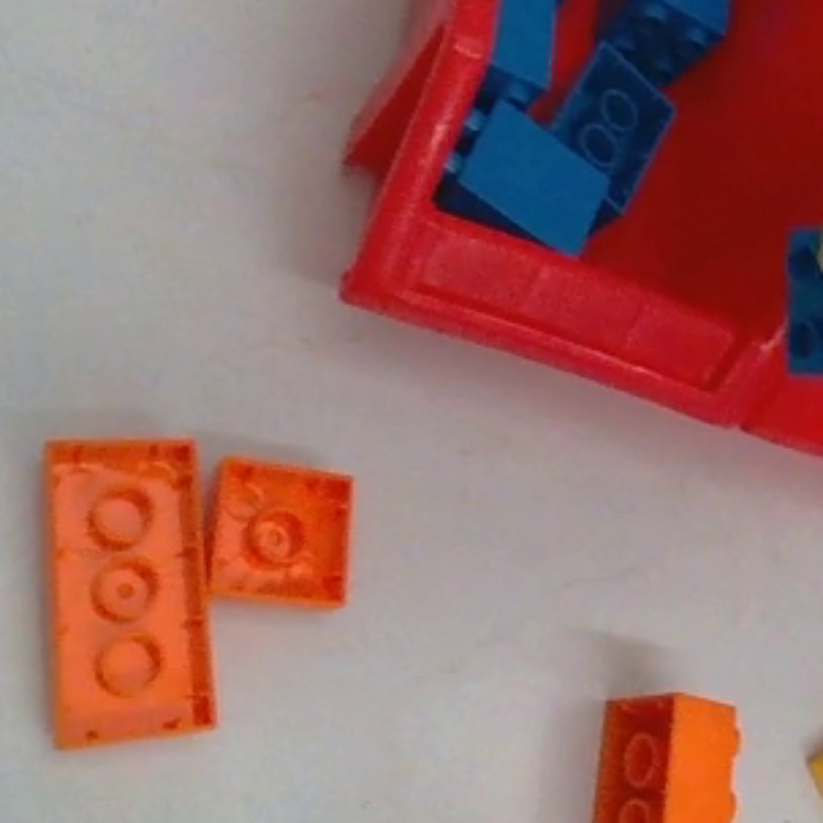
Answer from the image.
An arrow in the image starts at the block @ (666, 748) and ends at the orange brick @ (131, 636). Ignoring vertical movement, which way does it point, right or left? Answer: Left
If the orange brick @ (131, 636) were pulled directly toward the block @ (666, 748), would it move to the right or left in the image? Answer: Right
